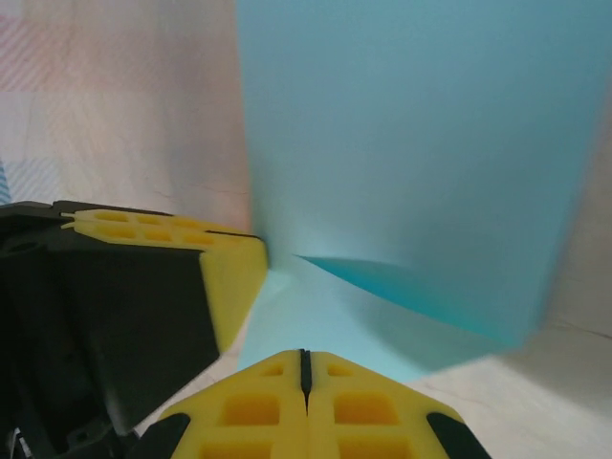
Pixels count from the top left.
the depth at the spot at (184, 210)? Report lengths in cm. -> Around 18.0 centimeters.
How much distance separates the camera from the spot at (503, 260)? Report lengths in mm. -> I'd say 86 millimeters.
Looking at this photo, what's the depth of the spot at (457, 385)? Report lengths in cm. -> That's 10.3 centimeters.
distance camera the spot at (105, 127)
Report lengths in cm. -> The depth is 21.8 centimeters.
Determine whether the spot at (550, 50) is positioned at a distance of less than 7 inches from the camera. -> yes
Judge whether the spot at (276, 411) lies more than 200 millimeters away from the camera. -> no
